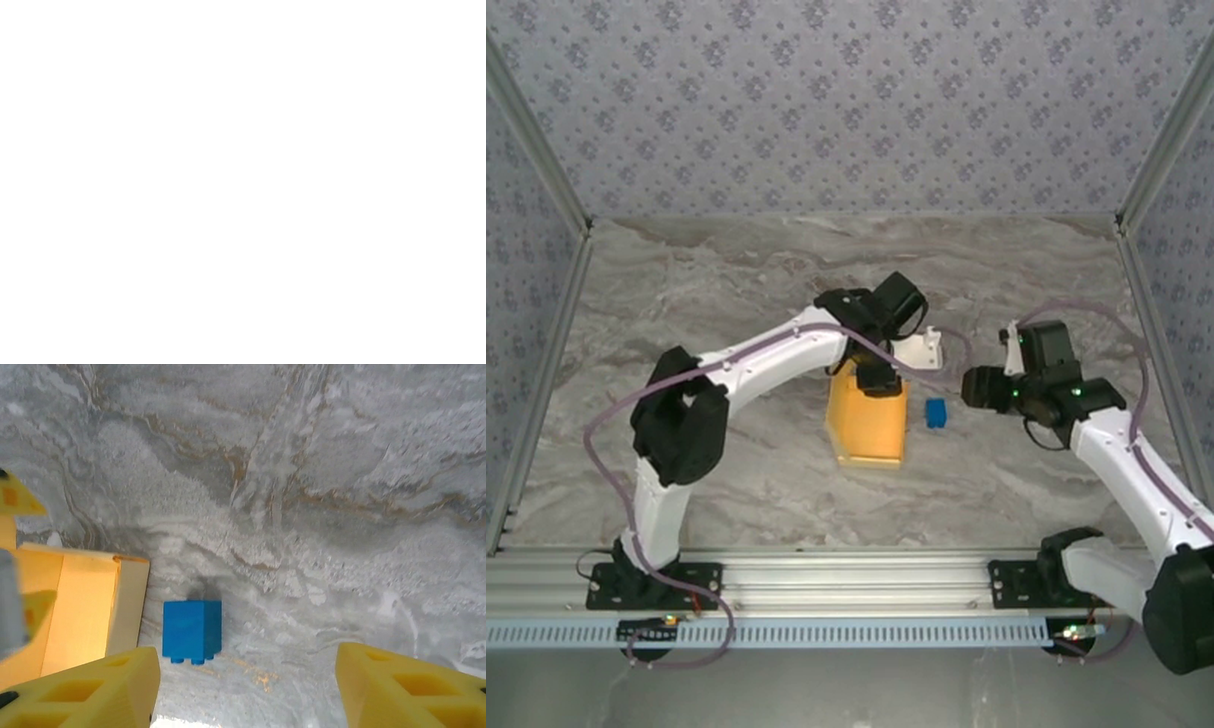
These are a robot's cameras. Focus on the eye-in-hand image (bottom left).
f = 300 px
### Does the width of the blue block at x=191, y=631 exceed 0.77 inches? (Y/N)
Y

